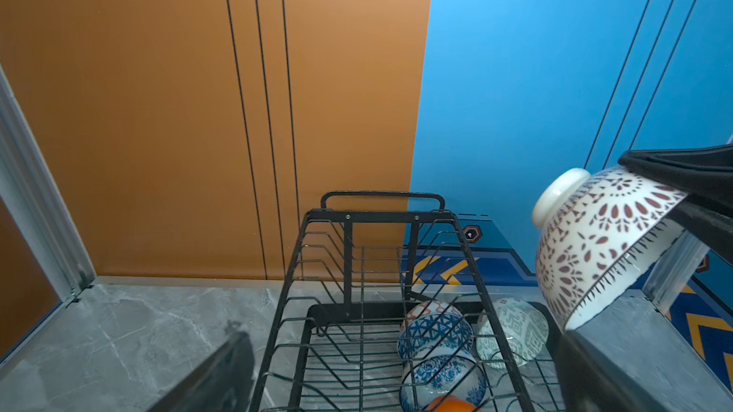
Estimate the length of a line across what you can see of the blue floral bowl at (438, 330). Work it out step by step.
Real size ≈ 10.7 cm
Edges: (398, 339), (472, 329)
Apparent size = √((472 − 398)² + (339 − 329)²) = 75 px
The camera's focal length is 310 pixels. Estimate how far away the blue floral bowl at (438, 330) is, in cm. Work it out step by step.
Distance = focal length × real size / apparent size = 310 × 10.7 / 75 = 44.2 cm
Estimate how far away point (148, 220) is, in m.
0.570
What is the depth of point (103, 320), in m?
0.518
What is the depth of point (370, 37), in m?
0.458
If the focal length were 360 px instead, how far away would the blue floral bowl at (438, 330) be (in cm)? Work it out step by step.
Distance = focal length × real size / apparent size = 360 × 10.7 / 75 = 51.4 cm
